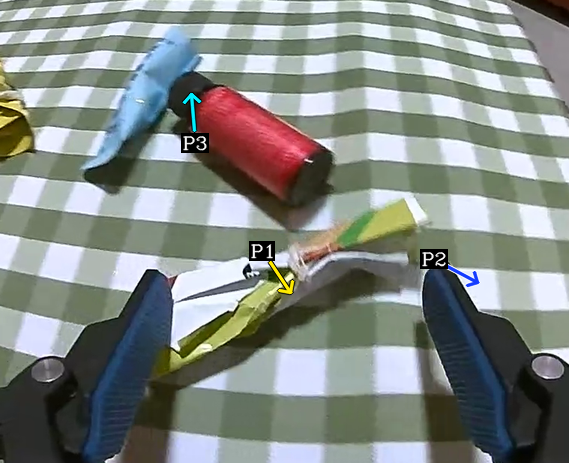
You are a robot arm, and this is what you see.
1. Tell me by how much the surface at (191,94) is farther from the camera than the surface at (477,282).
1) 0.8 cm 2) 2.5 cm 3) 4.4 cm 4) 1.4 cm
2) 2.5 cm
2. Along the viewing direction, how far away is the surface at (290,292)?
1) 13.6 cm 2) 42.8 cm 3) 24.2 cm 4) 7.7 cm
1) 13.6 cm
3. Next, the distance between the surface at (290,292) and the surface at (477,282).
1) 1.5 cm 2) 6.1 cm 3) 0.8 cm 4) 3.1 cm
2) 6.1 cm
